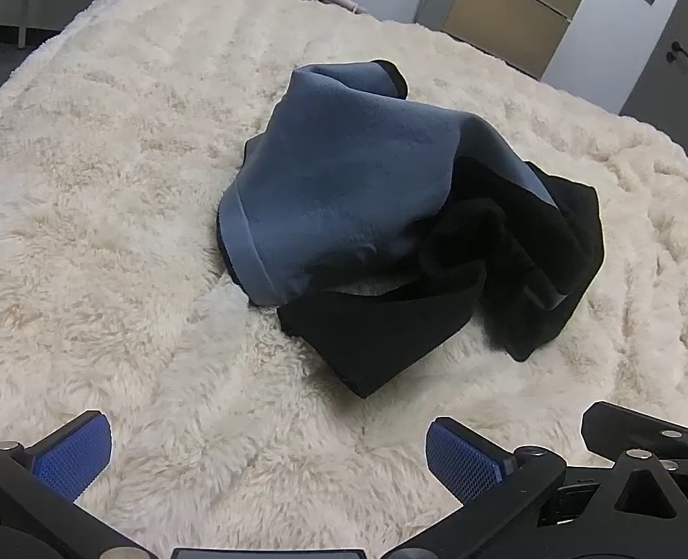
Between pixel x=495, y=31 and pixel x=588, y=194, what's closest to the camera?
Pixel x=588, y=194
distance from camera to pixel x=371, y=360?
Approx. 23.1cm
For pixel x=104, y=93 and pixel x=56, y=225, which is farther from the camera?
Pixel x=104, y=93
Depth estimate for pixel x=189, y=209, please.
Approx. 29.6cm
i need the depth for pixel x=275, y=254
Approx. 27.1cm
